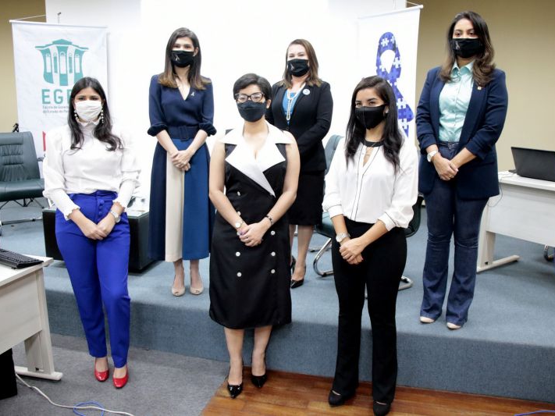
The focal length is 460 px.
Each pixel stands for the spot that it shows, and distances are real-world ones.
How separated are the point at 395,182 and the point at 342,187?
23 centimetres

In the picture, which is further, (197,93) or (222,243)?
(197,93)

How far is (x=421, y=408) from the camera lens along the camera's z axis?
223cm

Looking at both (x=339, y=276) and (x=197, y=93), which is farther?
(x=197, y=93)

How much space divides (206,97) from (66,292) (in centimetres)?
153

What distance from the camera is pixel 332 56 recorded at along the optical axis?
166 inches

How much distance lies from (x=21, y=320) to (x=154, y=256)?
77 cm

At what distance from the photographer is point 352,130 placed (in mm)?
2028

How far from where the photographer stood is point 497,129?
2.14 metres

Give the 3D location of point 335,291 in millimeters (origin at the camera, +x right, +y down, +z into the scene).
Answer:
(364, 526, 2910)

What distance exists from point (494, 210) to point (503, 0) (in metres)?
2.95

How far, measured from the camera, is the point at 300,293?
2.89m

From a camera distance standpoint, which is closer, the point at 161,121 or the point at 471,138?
the point at 471,138

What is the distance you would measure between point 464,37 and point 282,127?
1.09 metres

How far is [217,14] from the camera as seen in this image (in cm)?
432

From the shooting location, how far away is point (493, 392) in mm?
2330

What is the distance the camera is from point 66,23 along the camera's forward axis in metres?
4.85

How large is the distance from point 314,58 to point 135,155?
1.15 m

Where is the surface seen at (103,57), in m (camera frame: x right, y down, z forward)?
(-1.77, -1.53, 4.74)

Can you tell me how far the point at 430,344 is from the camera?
235 cm

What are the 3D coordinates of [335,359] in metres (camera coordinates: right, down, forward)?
(0.31, 0.81, 2.49)
